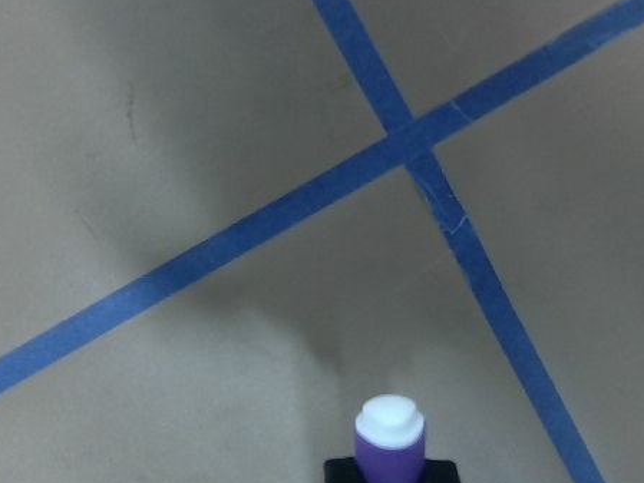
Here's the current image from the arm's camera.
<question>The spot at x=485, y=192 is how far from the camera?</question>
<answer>0.216 m, roughly.</answer>
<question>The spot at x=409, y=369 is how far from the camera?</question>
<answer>0.223 m, roughly.</answer>
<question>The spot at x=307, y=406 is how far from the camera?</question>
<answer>0.222 m, roughly.</answer>
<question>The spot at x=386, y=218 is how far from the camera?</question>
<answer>0.215 m, roughly.</answer>
